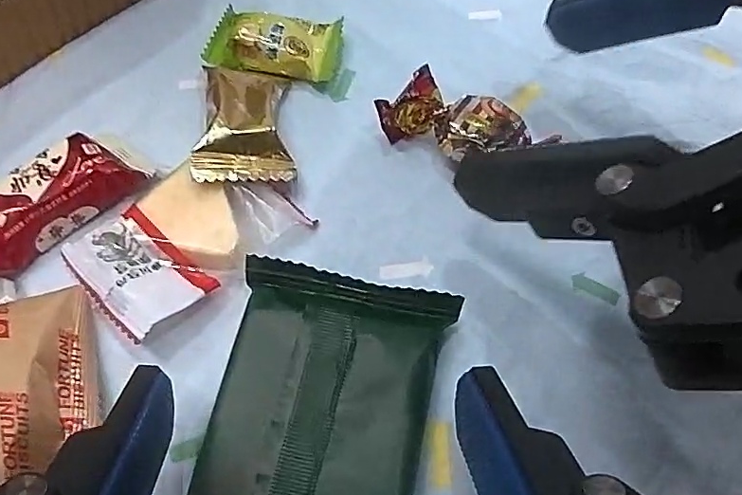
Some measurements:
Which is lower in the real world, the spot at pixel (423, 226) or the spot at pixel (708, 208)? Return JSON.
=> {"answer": "spot at pixel (423, 226)"}
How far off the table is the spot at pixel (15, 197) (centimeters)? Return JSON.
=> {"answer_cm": 1.6}
